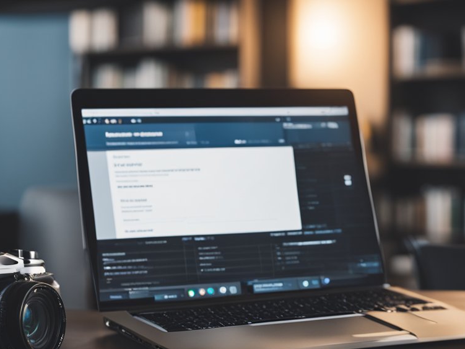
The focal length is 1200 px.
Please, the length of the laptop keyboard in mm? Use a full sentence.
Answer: A ruler laid along the laptop keyboard would read about 266mm.
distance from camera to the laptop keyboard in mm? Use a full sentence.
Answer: Seen from the camera, the laptop keyboard lies at a depth of 1048mm.
